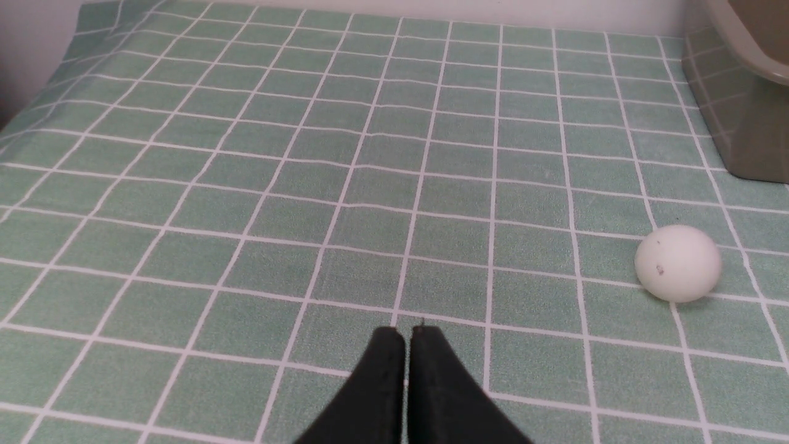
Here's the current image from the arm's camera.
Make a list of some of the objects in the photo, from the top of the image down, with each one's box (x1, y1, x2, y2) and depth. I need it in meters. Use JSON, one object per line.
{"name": "brown plastic container", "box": [682, 0, 789, 183], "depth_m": 0.312}
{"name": "white ball", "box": [635, 224, 722, 303], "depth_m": 0.280}

